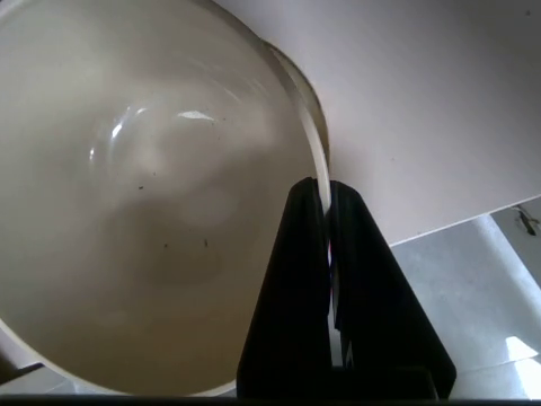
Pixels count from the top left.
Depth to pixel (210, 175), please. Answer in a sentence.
The camera is separated from pixel (210, 175) by 190 millimeters.
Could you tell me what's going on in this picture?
A black gripper has its two fingers on either side of the rim of a large, pale, glossy bowl with a few dark specks inside, beside a light flat surface.
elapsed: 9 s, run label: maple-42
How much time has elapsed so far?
9 seconds
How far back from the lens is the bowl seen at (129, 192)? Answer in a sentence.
Judging by eye, the bowl seen at (129, 192) is 194 millimeters from the camera.
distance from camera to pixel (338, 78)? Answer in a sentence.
The distance between the lens and pixel (338, 78) is 215 millimeters.
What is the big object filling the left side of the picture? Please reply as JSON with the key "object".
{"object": "bowl"}
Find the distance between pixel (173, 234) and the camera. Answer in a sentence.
Pixel (173, 234) lies at roughly 196 millimeters from the camera.
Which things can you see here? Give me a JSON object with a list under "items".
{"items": ["bowl", "black gripper fingers", "pale flat surface", "grey floor"]}
